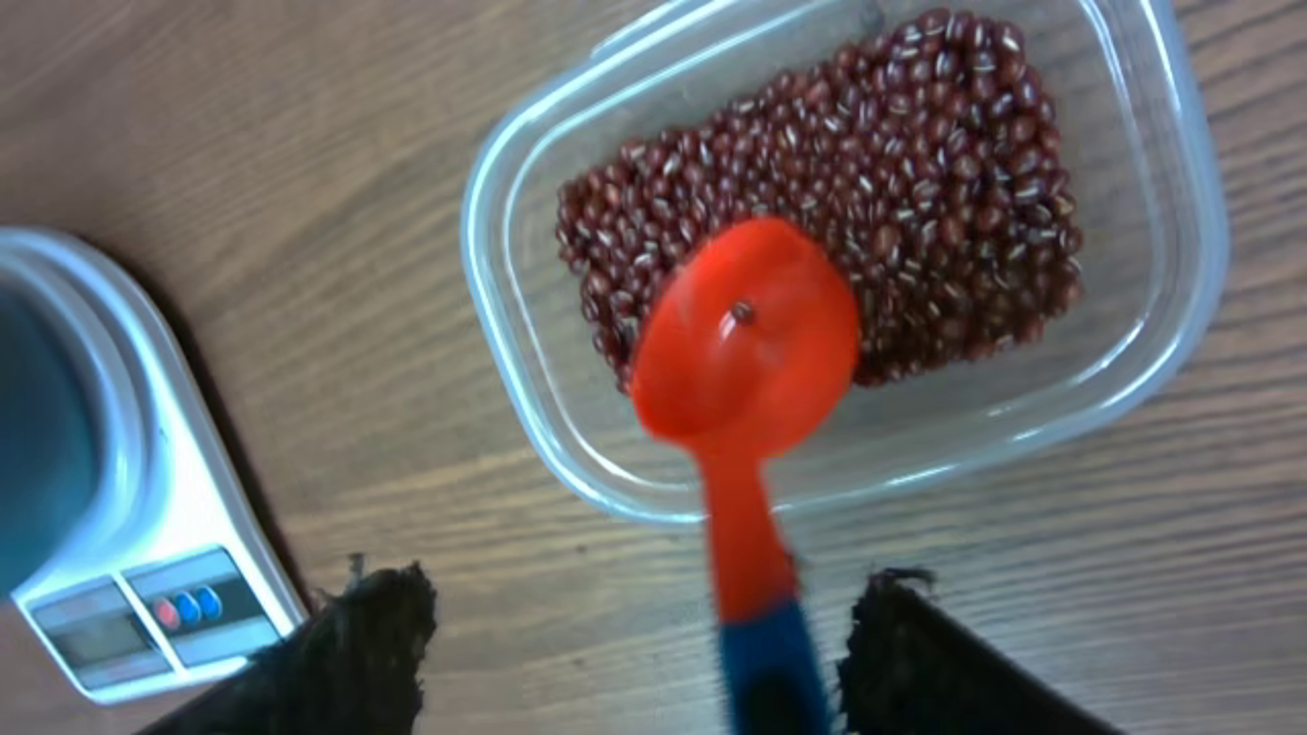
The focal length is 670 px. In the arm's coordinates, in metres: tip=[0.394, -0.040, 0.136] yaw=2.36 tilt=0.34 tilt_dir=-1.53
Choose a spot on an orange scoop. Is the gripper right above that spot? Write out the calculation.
Orange scoop: pixel (746, 358)
Spot straight below the gripper: (752, 385)
Error right in the picture: about 0.005 m
Error up in the picture: about 0.025 m
Picture right, in the arm's axes = (cos(yaw), sin(yaw)) = (cos(2.36), sin(2.36)) = (-0.710, 0.704)
Picture up, in the arm's axes = (-sin(yaw), cos(yaw)) = (-0.704, -0.710)
Move = error right * picture right + error up * picture up = 0.005 * (-0.710, 0.704) + 0.025 * (-0.704, -0.710) = (-0.021, -0.014) m
Target = tip + move = (0.394, -0.040) + (-0.021, -0.014) = (0.373, -0.054) m
Length of the move = sqrt((-0.021)^2 + (-0.014)^2) = 0.025 m
Lined up (within 0.02 m)? 0.025 >= 0.02, so no
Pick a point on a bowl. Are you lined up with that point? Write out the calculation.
Bowl: pixel (1150, 152)
Spot straight below the gripper: (752, 385)
Error right in the picture: about 0.084 m
Error up in the picture: about 0.070 m
Picture right, in the arm's axes = (cos(yaw), sin(yaw)) = (cos(2.36), sin(2.36)) = (-0.710, 0.704)
Picture up, in the arm's axes = (-sin(yaw), cos(yaw)) = (-0.704, -0.710)
Move = error right * picture right + error up * picture up = 0.084 * (-0.710, 0.704) + 0.070 * (-0.704, -0.710) = (-0.109, 0.009) m
Target = tip + move = (0.394, -0.040) + (-0.109, 0.009) = (0.285, -0.031) m
Length of the move = sqrt((-0.109)^2 + 0.009^2) = 0.109 m
Lined up (within 0.02 m)? 0.109 >= 0.02, so no
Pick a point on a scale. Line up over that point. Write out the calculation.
Scale: pixel (160, 595)
Spot straight below the gripper: (752, 385)
Error right in the picture: about -0.265 m
Error up in the picture: about -0.114 m
Picture right, in the arm's axes = (cos(yaw), sin(yaw)) = (cos(2.36), sin(2.36)) = (-0.710, 0.704)
Picture up, in the arm's axes = (-sin(yaw), cos(yaw)) = (-0.704, -0.710)
Move = error right * picture right + error up * picture up = -0.265 * (-0.710, 0.704) + (-0.114) * (-0.704, -0.710) = (0.268, -0.106) m
Target = tip + move = (0.394, -0.040) + (0.268, -0.106) = (0.662, -0.146) m
Length of the move = sqrt(0.268^2 + (-0.106)^2) = 0.288 m
Already lined up (within 0.02 m)? 0.288 >= 0.02, so no
